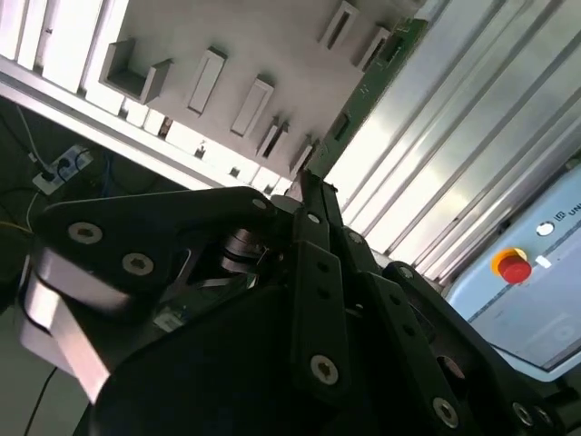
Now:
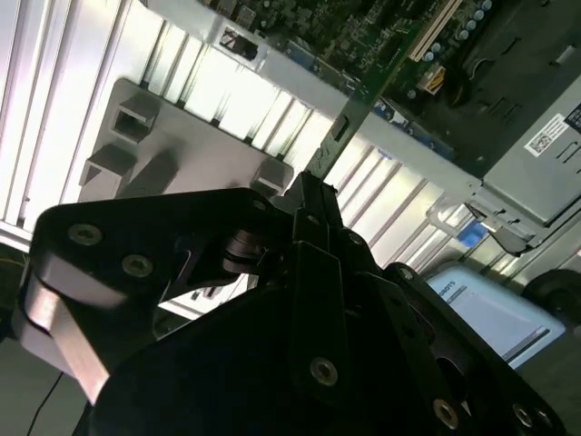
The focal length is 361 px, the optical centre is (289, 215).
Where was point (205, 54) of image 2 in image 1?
out of view
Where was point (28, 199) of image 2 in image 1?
[50, 30]
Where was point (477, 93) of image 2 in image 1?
out of view
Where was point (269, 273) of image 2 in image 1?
on the gripper
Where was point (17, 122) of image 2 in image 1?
out of view
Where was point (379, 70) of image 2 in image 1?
moved
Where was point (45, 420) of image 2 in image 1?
[47, 410]
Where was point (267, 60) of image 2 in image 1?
out of view
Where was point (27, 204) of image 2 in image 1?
[48, 39]
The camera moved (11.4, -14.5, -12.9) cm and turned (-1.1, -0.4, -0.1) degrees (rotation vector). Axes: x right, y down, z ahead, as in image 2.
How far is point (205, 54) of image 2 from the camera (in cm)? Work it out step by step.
Same point in image 1: out of view, so can't triangulate
Estimated depth ~ 35.0 cm
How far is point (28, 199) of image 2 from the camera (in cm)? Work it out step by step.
Same point in image 1: (50, 30)
Lens distortion: small
With the camera's turn undone = (50, 30) rotated by (1.1, 0.4, 0.1) degrees = (52, 22)
Shift in y = 22 - 199 = -177 px
Pixels from centre = 22 - 215 = -193 px
Depth = (focal length * move down - pixels from centre * move ahead) / shift = (361 * (-14.5) - (-193) * (-12.9)) / (-177) = (-5234.5 - 2489.7) / (-177) = -7724.2 / (-177) = 43.6 cm
